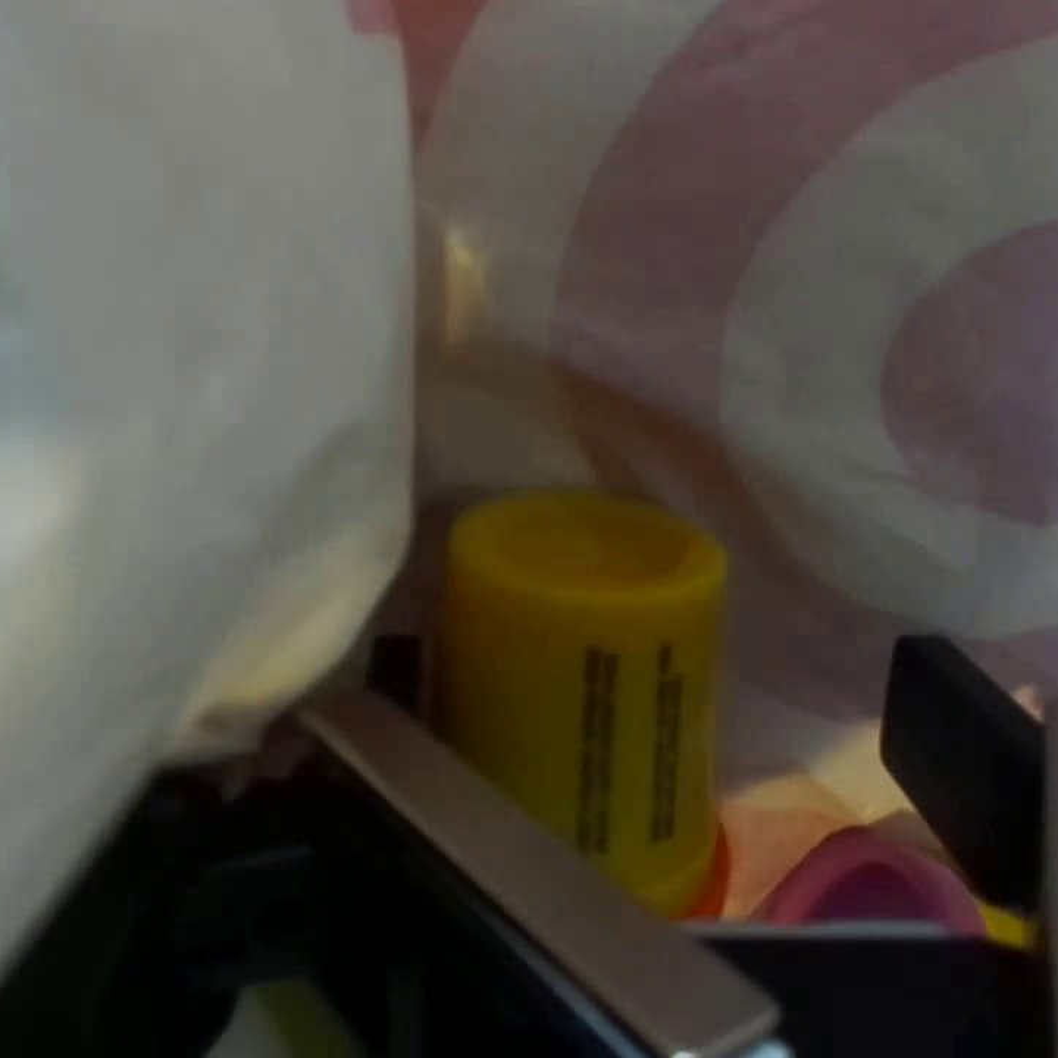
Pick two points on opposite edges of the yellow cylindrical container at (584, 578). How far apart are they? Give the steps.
Physical size ≈ 3.4 cm
Edges: (439, 697), (715, 705)
Size in the image = √((715 - 439)² + (705 - 697)²) = 276 px
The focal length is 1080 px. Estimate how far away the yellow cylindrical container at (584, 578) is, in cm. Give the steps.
Distance = focal length × physical size / size in the image = 1080 × 3.4 / 276 = 13.3 cm
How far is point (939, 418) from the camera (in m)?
0.148
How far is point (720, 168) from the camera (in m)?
0.136
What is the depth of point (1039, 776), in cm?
12.2
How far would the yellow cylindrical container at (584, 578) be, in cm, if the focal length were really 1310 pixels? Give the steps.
Distance = focal length × physical size / size in the image = 1310 × 3.4 / 276 = 16.1 cm
